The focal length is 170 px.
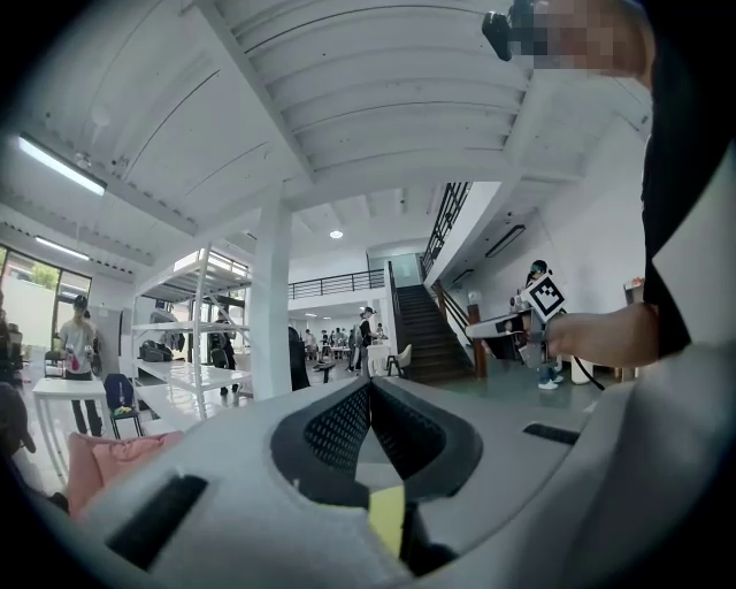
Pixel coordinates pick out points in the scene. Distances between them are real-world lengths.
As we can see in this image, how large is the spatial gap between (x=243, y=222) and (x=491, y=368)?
458.6cm

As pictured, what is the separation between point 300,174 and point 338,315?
4919 millimetres

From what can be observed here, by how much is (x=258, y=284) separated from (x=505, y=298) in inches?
182.77

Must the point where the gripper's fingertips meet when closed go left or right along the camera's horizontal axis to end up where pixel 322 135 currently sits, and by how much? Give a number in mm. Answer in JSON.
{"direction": "left", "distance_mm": 384}

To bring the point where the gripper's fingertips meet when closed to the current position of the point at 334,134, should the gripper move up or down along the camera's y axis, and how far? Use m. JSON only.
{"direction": "up", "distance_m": 1.366}

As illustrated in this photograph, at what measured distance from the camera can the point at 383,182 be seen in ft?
4.794

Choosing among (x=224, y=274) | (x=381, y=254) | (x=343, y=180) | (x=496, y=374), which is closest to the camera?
(x=224, y=274)

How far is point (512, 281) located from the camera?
10.201 feet

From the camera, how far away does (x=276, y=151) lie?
119.7cm

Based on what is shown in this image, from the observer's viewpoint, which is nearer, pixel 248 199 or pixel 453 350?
pixel 248 199

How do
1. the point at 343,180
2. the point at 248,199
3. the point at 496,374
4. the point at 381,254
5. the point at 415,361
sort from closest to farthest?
the point at 343,180 → the point at 248,199 → the point at 496,374 → the point at 415,361 → the point at 381,254

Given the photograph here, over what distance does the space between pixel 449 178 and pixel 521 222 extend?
2.289 m

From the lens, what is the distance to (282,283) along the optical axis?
4.722 ft

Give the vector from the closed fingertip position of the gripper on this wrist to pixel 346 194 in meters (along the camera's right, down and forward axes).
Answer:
(-0.211, -0.990, 1.461)

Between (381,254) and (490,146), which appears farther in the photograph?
(381,254)

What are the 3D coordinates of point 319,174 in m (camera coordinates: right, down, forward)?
(-0.476, -1.146, 1.494)

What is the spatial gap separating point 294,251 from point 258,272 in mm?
5949

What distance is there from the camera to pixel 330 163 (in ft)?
4.750

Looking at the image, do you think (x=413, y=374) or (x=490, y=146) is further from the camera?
(x=413, y=374)

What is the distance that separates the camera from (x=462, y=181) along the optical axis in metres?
1.438

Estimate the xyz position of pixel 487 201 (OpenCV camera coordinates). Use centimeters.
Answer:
(148.5, -110.5, 177.8)

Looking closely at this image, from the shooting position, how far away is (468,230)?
8.059 feet

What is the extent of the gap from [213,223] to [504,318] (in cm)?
273.7

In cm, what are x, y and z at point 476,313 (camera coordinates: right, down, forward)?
(190.7, 40.2, 274.0)

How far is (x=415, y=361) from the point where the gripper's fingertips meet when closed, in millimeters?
3589

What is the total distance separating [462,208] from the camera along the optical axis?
7.945ft

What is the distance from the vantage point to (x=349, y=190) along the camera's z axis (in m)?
1.522
